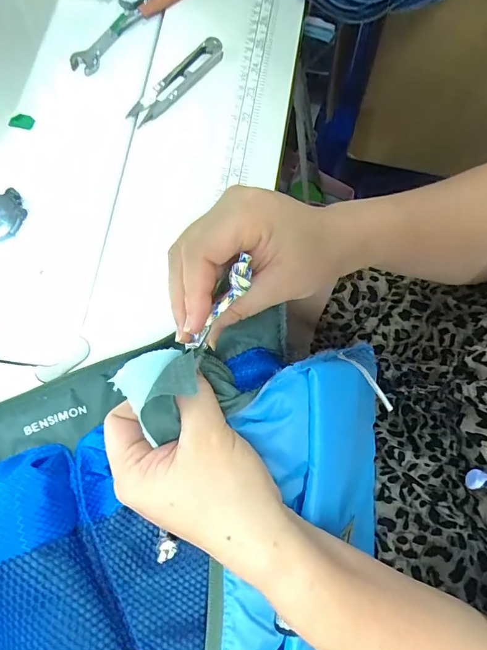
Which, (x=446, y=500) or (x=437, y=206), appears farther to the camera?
(x=446, y=500)

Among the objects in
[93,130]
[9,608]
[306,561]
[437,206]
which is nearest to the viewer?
[306,561]

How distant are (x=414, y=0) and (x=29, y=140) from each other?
13.70 inches

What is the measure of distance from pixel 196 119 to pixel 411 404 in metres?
0.311

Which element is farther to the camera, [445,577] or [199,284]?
[445,577]

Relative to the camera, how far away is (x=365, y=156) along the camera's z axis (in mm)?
626

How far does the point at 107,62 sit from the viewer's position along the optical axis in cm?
38.2

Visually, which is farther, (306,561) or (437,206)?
(437,206)

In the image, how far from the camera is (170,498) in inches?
7.61

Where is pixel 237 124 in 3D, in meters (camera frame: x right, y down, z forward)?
(-0.004, -0.166, 0.353)

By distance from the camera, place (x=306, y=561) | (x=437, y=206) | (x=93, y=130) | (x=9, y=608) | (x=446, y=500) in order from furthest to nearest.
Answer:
(x=93, y=130)
(x=446, y=500)
(x=437, y=206)
(x=9, y=608)
(x=306, y=561)

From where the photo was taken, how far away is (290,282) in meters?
0.230

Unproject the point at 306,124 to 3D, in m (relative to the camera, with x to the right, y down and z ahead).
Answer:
(0.095, -0.295, 0.623)

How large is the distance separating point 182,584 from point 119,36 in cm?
44.4

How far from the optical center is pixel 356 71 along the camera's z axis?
1.911 ft

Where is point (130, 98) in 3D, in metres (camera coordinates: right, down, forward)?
(-0.096, -0.193, 0.370)

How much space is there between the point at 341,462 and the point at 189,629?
0.146 m

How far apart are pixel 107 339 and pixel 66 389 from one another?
0.143ft

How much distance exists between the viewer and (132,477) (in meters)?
0.202

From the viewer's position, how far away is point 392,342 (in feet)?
1.408

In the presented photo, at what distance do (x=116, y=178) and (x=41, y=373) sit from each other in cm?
16.6

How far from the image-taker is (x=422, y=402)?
14.02 inches

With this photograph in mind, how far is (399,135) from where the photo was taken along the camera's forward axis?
0.560 metres
